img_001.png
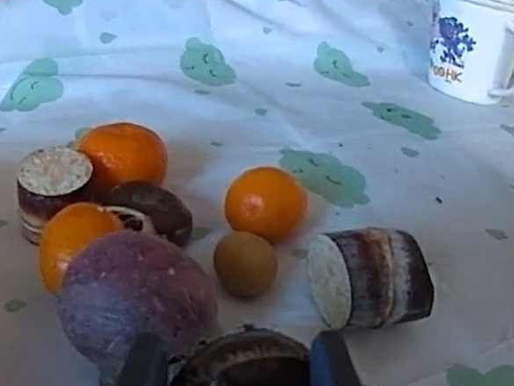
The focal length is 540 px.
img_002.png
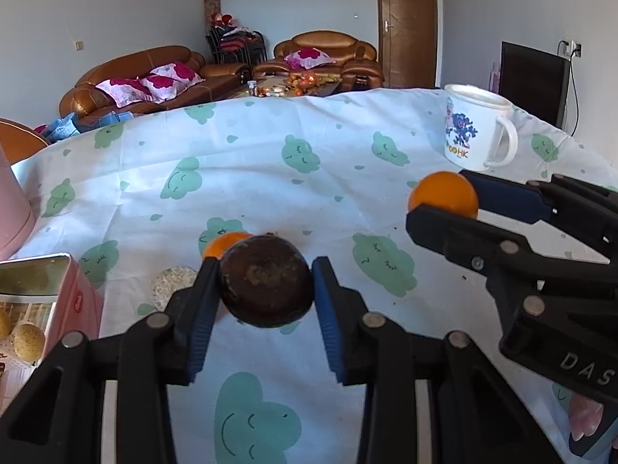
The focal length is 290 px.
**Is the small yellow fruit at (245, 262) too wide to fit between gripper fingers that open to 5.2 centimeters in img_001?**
no

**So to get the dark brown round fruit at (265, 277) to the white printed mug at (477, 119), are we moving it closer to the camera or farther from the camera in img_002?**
farther

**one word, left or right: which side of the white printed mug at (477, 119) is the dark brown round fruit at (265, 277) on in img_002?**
left

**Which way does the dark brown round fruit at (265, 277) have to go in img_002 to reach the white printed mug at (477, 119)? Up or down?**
up

